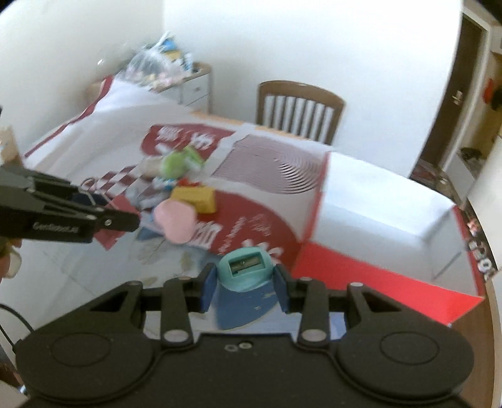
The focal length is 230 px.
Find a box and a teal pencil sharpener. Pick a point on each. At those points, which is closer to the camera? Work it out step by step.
Box: pixel (379, 230), depth: about 39.6 cm
Teal pencil sharpener: pixel (244, 269), depth: about 13.1 cm
Comparison: 13.1 < 39.6
Closer: teal pencil sharpener
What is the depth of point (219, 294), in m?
0.296
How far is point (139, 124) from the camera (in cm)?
62.9
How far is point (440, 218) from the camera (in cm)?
34.3
